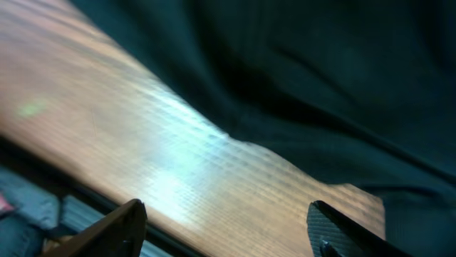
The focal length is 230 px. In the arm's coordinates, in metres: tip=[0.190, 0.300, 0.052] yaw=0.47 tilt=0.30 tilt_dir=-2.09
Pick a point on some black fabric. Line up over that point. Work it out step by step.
Black fabric: pixel (318, 77)
Going straight down, the gripper lands at: (250, 130)
Gap right in the image ≈ 0.032 m
Gap up in the image ≈ 0.037 m
Image right, in the arm's axes = (cos(yaw), sin(yaw)) = (cos(0.47), sin(0.47)) = (0.892, 0.453)
Image up, in the arm's axes = (-sin(yaw), cos(yaw)) = (-0.453, 0.892)
Move = gap right × image right + gap up × image up = 0.032 × (0.892, 0.453) + 0.037 × (-0.453, 0.892) = (0.012, 0.048) m
Goal = tip + move = (0.190, 0.300) + (0.012, 0.048) = (0.202, 0.348) m
Length of the move = √(0.012² + 0.048²) = 0.049 m
Lined up before moving (within 0.02 m)? 0.049 ≥ 0.02, so no
